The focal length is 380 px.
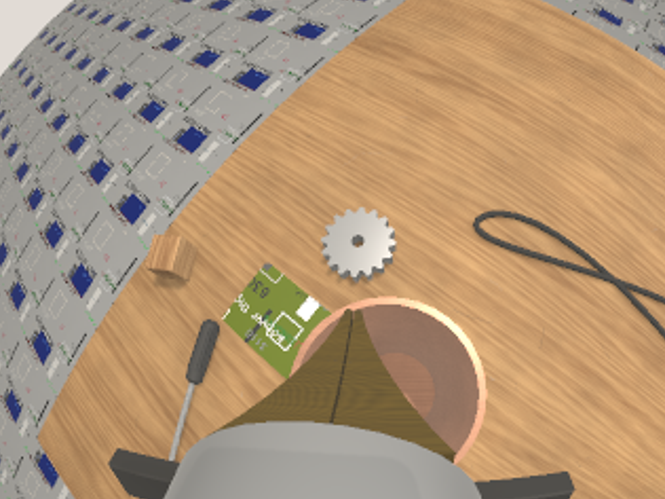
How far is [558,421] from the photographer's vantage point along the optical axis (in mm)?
199

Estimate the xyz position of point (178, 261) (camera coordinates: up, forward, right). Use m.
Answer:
(-0.007, 0.269, -0.114)

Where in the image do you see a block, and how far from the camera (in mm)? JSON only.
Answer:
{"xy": [172, 256], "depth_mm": 265}

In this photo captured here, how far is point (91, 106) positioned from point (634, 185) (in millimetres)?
2399

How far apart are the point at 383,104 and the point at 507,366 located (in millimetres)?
230

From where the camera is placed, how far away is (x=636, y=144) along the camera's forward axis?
0.832 ft

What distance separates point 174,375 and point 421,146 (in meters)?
0.258

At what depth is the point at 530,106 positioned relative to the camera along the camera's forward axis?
28.4 cm

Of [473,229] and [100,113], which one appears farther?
[100,113]

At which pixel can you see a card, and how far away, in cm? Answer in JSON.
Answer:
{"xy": [275, 318], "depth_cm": 26.1}

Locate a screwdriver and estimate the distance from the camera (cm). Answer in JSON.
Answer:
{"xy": [197, 371], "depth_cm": 24.6}

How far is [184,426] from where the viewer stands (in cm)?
24.7

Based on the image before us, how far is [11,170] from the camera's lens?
1851mm

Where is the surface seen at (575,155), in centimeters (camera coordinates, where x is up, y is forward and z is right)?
(8.0, 26.1, 19.4)

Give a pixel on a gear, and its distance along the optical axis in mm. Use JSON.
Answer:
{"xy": [355, 233], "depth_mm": 259}

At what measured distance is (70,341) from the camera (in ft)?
4.270

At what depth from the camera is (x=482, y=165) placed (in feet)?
0.894

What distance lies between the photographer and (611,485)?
6.78 inches

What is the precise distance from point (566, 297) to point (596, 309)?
25 mm
